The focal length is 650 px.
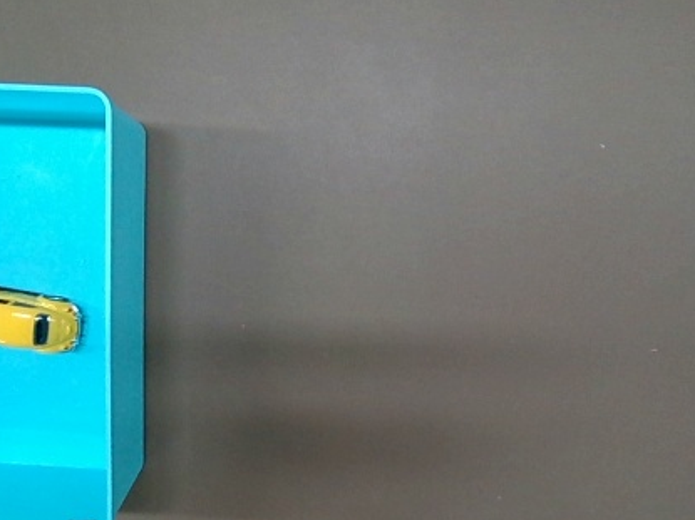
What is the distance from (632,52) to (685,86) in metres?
0.05

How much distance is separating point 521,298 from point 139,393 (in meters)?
0.33

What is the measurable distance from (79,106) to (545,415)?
0.44m

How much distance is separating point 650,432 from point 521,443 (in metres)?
0.11

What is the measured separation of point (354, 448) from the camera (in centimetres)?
55.3

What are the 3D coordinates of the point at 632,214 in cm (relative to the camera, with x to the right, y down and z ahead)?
(23.0, -3.6, 53.1)

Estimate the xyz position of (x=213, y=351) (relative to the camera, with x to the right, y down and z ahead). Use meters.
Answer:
(-0.114, 0.078, 0.546)

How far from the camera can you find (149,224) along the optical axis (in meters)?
0.54

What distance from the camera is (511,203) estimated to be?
530mm

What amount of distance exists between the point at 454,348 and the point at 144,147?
30.4 cm

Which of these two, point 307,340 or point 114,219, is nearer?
point 114,219

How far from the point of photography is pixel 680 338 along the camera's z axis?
1.774 ft

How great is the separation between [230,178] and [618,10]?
1.088 ft

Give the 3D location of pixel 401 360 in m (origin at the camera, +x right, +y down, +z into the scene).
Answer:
(0.045, 0.085, 0.545)

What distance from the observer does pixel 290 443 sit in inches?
21.77

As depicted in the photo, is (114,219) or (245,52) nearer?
(114,219)

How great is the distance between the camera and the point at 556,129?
1.720ft

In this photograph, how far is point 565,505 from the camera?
556 mm

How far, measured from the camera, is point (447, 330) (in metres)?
0.54

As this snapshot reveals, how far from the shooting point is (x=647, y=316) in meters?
0.54

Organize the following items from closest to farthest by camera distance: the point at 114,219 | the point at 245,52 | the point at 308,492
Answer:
the point at 114,219 < the point at 245,52 < the point at 308,492

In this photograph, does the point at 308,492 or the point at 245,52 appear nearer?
the point at 245,52

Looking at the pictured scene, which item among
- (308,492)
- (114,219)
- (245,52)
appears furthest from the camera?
(308,492)
